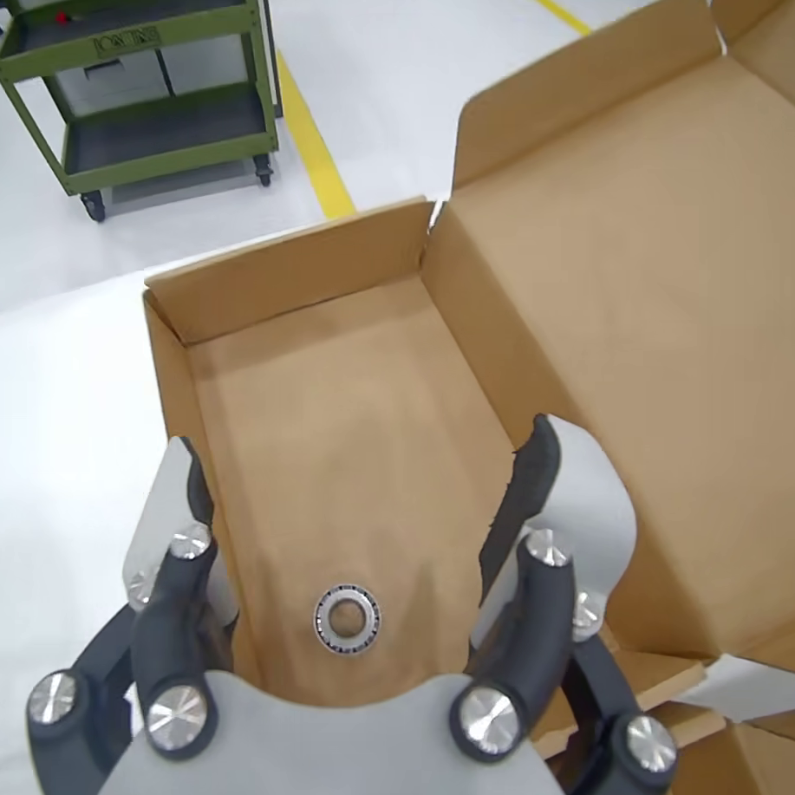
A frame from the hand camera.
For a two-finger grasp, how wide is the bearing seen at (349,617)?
0.037 meters
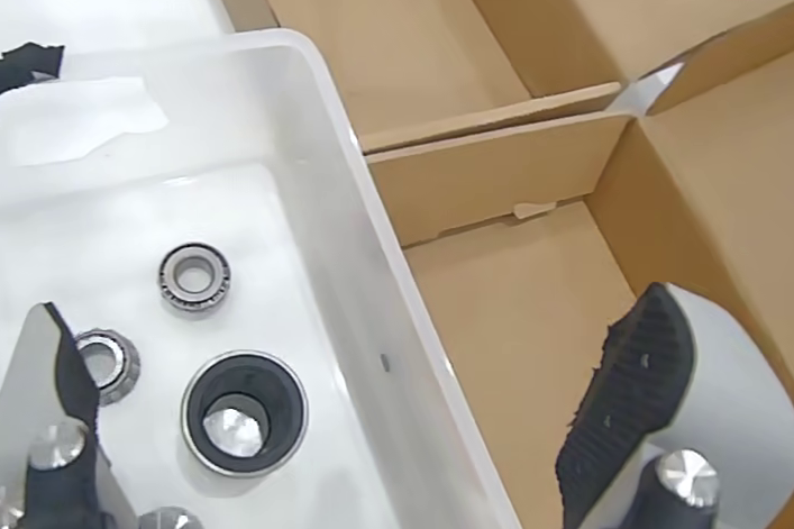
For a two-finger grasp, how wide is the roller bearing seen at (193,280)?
0.037 meters
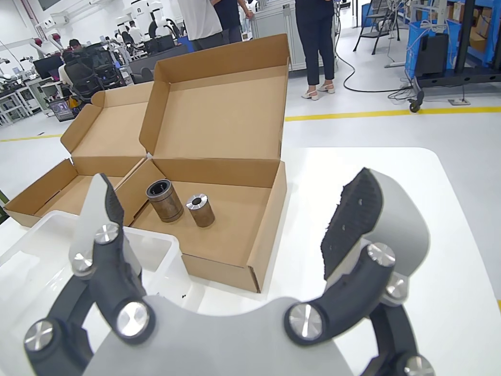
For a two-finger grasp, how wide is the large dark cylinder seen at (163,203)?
0.048 meters
